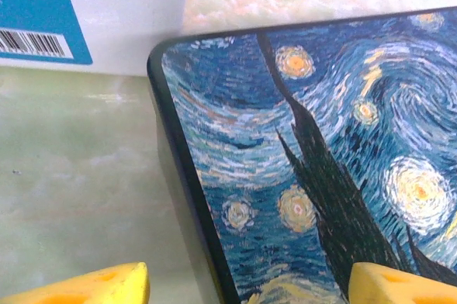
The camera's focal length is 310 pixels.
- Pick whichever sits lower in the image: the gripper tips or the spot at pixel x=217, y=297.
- the spot at pixel x=217, y=297
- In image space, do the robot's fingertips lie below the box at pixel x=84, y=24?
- yes
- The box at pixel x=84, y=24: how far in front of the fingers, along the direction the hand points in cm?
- 9.5 cm
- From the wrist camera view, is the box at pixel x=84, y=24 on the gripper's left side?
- yes
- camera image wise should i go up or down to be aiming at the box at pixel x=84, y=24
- up
